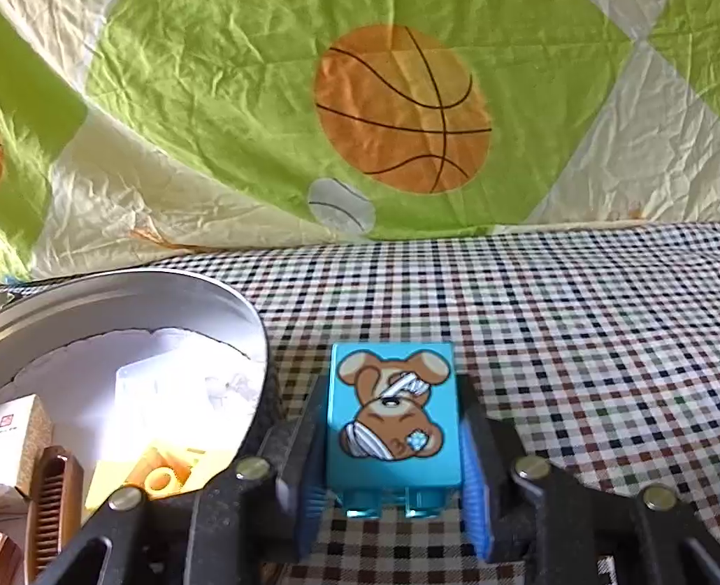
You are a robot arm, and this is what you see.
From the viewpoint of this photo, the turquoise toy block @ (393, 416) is 10 cm away.
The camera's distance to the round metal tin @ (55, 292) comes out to 26 cm.
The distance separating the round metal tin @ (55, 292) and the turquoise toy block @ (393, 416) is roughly 29 cm.
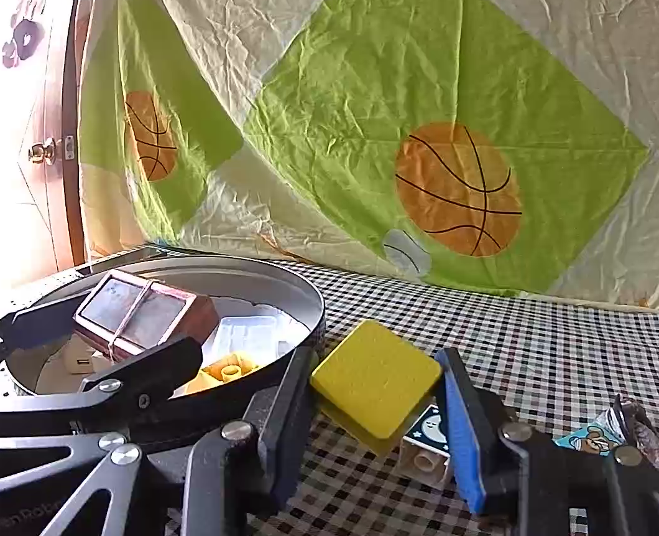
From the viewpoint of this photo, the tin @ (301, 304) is 35 cm away.
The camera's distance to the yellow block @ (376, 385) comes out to 10 cm.
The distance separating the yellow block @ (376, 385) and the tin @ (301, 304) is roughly 25 cm.
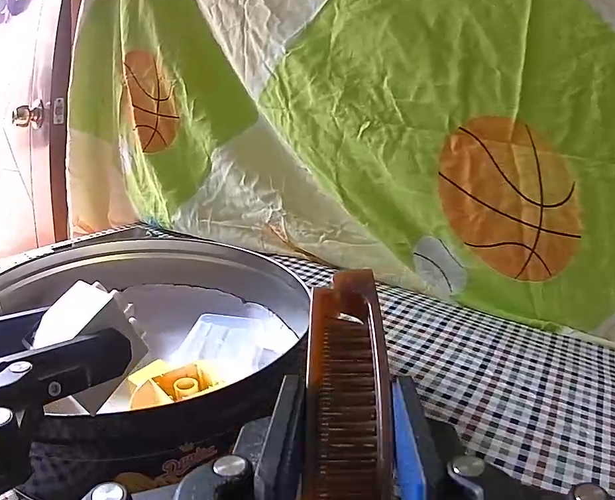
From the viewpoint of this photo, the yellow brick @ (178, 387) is 20 cm away.
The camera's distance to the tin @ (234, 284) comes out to 36 cm.
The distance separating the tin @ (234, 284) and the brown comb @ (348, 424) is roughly 27 cm.
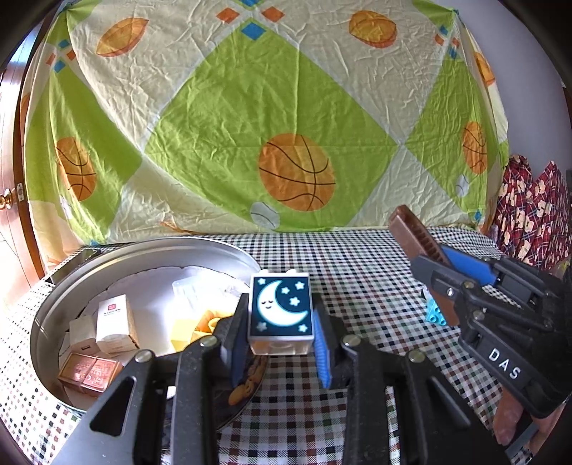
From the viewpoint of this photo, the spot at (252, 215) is 45 cm away.
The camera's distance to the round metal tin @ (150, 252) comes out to 28 cm.
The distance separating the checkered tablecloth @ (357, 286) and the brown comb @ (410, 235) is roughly 17 cm.
